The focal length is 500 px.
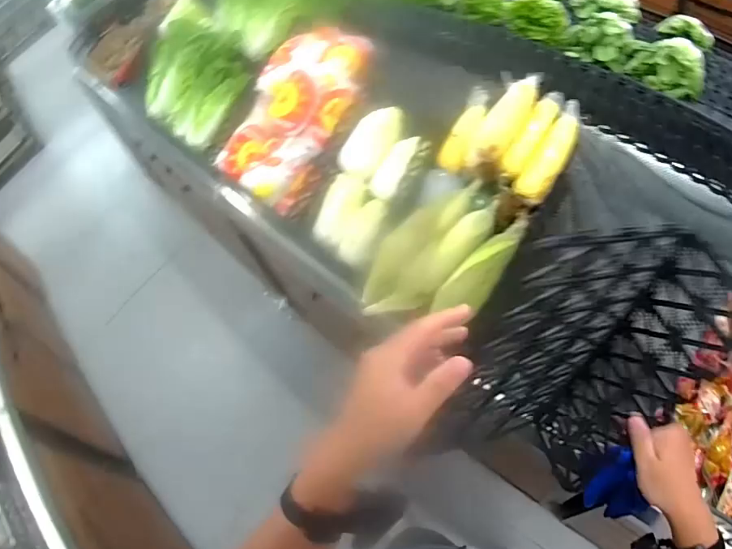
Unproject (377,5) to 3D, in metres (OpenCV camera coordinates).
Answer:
(0.030, -0.750, 1.246)

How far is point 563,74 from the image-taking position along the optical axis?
0.952m

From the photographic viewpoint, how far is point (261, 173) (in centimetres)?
111.7

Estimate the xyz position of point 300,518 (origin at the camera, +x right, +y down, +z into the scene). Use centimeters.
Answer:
(-5.6, 20.8, 38.3)

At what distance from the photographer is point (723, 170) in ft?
2.508

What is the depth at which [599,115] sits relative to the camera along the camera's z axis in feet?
2.968

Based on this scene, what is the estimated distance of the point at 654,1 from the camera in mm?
1990

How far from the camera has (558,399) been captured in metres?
0.587

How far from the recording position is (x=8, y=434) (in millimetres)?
1114

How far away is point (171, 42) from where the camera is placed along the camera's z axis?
138.5 cm

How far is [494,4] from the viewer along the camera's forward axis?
113.9 centimetres

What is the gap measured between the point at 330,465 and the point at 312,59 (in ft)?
3.439

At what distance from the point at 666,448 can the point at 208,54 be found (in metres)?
1.364

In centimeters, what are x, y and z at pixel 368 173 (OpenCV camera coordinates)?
(0.5, -22.2, 108.2)
